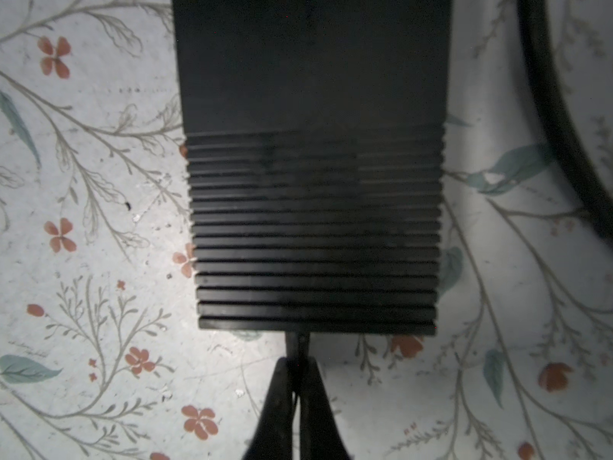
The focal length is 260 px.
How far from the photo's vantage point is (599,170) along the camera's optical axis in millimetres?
85

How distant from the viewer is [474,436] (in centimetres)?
10.5

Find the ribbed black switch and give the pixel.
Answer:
(313, 199)

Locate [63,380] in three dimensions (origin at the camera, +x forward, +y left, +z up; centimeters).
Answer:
(11.5, 11.0, -6.4)

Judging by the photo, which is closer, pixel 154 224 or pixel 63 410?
pixel 154 224

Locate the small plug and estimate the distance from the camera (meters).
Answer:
(297, 345), 0.089 meters

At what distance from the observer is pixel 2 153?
0.097 metres

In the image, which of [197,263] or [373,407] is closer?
[197,263]

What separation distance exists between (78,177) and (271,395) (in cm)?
10.3

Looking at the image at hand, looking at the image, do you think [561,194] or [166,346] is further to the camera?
[166,346]

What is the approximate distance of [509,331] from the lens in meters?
0.096

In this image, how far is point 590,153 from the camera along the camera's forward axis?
0.276 feet

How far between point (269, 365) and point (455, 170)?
9.7cm

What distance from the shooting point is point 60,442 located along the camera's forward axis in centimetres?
12.2

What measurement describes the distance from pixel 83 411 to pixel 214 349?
74mm

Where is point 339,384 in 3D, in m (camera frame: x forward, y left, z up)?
(0.105, -0.013, -0.058)

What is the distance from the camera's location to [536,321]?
0.312 ft

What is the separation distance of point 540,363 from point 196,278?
0.123 m

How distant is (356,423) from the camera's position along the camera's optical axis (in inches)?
4.24
